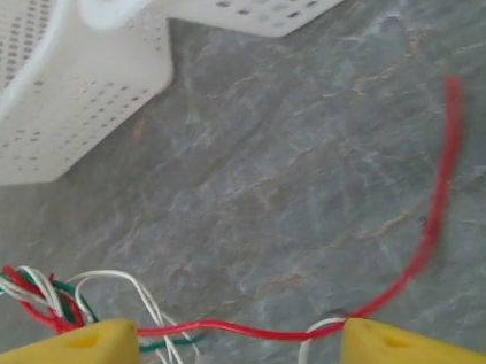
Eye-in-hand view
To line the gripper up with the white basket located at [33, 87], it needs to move 11.8cm to the left.
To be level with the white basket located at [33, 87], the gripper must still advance 18.2cm.
